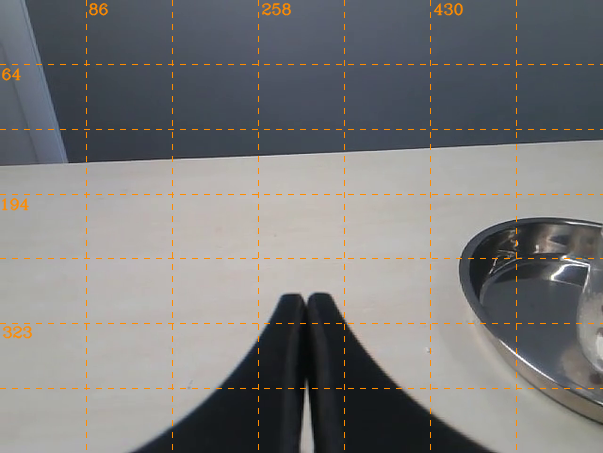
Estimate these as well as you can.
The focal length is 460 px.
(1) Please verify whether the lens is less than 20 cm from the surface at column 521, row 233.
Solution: no
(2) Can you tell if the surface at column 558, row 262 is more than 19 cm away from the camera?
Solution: yes
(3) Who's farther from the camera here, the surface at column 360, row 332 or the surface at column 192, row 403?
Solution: The surface at column 360, row 332 is farther.
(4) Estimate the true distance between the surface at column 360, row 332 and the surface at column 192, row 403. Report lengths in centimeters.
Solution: Approximately 14.3 cm.
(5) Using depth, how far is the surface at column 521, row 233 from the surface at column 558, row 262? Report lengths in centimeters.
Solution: Roughly 4.6 cm in a straight line.
